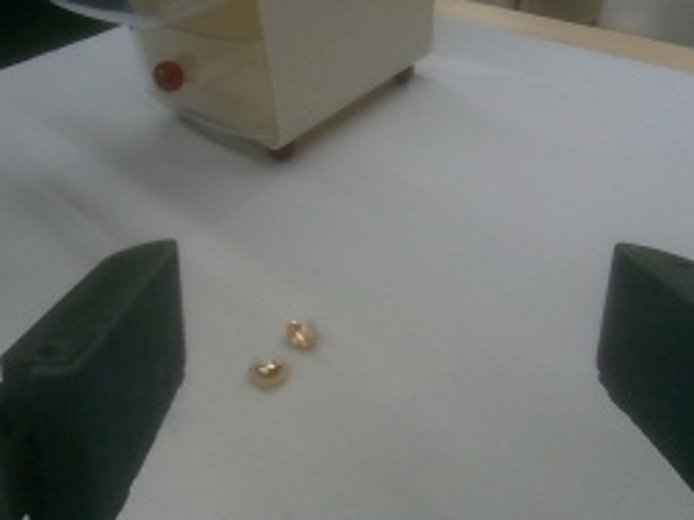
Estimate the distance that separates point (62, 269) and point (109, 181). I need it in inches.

Just about 3.1 inches.

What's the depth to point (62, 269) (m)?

Point (62, 269) sits about 0.297 metres away.

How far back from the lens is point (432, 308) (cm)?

Point (432, 308) sits about 26.5 centimetres away.

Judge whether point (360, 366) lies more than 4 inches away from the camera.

yes

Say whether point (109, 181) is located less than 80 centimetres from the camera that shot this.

yes

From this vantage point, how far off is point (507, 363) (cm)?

I'd say 24.1 centimetres.

